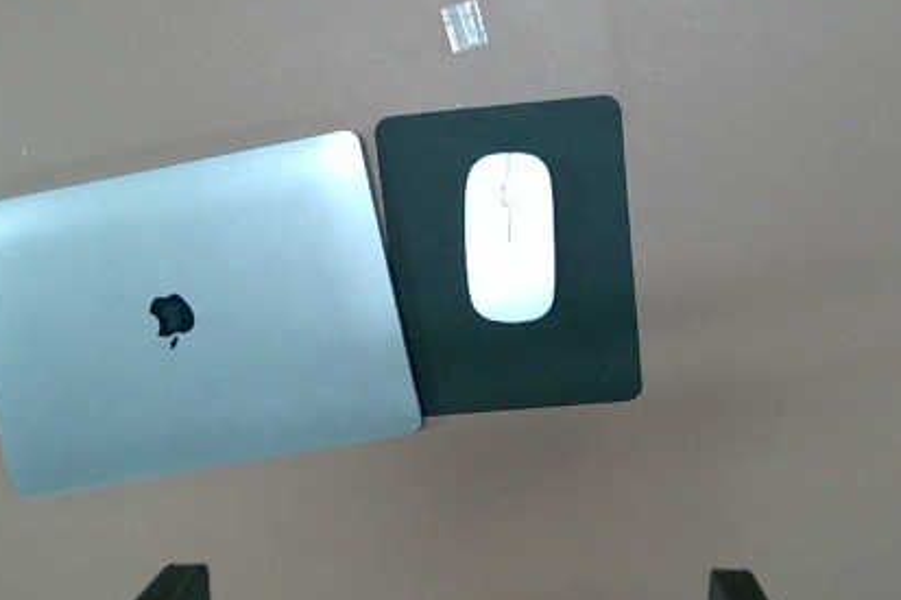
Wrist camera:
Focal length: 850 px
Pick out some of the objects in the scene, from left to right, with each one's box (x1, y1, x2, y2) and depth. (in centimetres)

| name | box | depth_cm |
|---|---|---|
| black mouse pad | [375, 96, 641, 415] | 57.8 |
| white computer mouse | [465, 153, 556, 323] | 55.9 |

